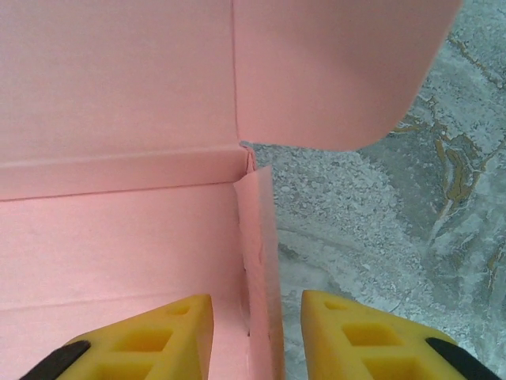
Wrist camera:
> What about the paper box at (x=136, y=205), within 3 cm of the jaw tips?
Options: No | Yes
No
